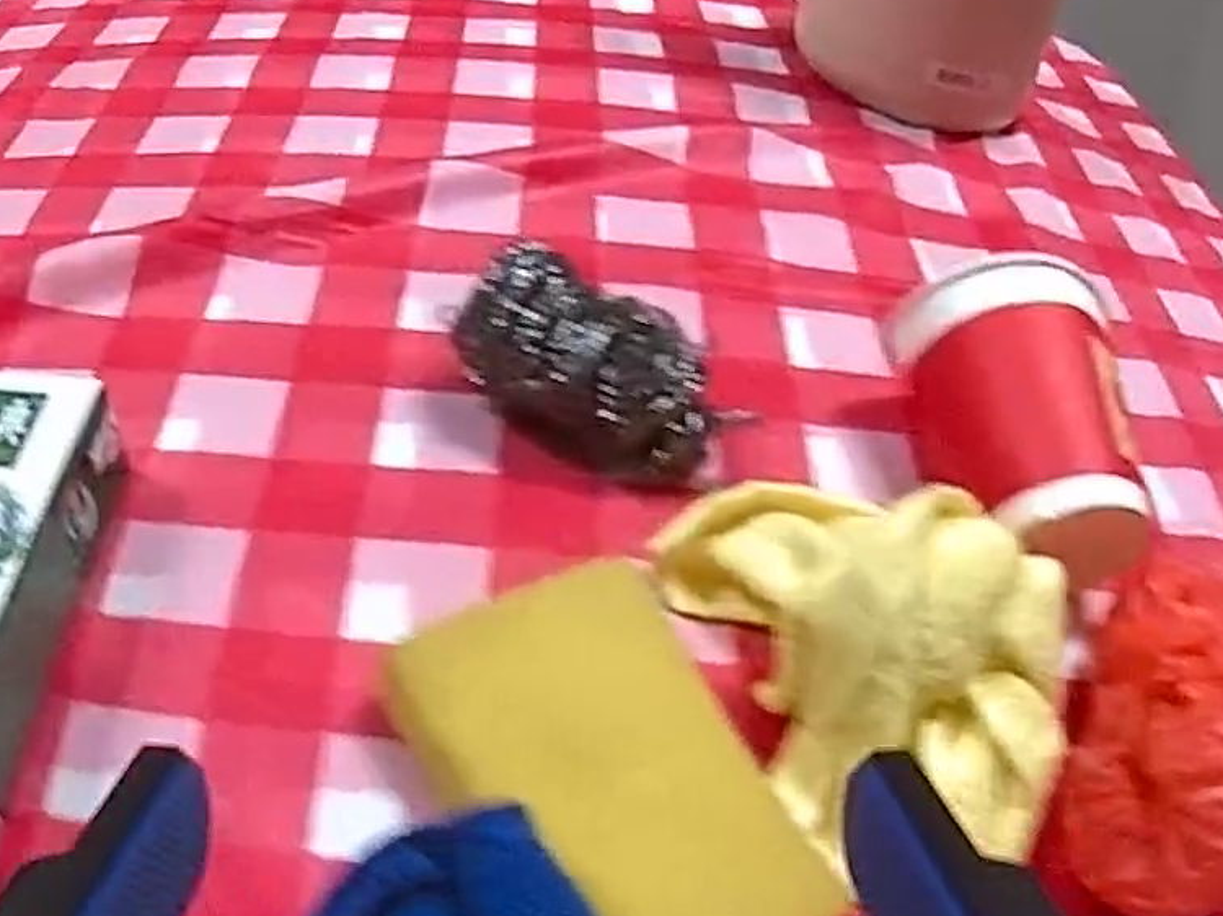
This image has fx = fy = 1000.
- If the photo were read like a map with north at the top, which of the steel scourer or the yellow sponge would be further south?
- The yellow sponge
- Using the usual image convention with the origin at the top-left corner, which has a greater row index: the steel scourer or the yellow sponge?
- The yellow sponge
